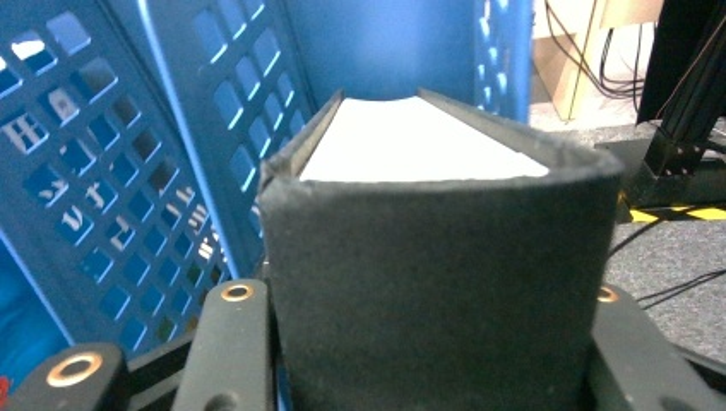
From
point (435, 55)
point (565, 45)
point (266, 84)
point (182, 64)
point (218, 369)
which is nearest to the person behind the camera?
point (218, 369)

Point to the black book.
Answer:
(428, 257)

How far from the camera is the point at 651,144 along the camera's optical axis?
111.1 centimetres

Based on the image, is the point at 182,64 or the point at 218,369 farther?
the point at 182,64

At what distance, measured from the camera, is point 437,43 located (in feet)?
0.534

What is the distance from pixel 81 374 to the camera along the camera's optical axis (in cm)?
6.1

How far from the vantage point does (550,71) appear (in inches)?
56.33

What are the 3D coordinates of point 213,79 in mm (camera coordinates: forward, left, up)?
(104, 42, 35)

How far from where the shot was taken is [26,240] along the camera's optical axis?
13.1 cm

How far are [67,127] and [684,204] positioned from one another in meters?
1.343

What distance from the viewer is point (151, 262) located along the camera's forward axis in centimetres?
18.8

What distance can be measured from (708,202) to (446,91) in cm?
123.9

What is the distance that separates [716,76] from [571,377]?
1198 millimetres

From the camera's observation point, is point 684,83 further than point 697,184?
No

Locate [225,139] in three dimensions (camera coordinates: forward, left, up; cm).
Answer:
(11.2, 4.1, 2.0)

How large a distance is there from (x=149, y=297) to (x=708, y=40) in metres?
1.212

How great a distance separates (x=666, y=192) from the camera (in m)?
1.056

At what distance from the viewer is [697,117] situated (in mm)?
956
